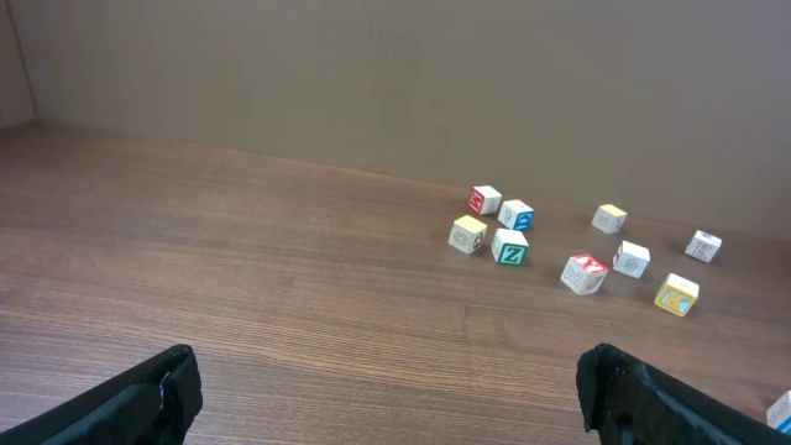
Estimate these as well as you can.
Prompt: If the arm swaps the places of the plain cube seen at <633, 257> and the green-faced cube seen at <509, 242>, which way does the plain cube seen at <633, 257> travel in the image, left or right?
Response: left

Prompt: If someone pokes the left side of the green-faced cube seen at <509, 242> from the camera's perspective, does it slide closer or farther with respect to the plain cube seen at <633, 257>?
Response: closer

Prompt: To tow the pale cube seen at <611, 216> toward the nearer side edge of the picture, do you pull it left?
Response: no

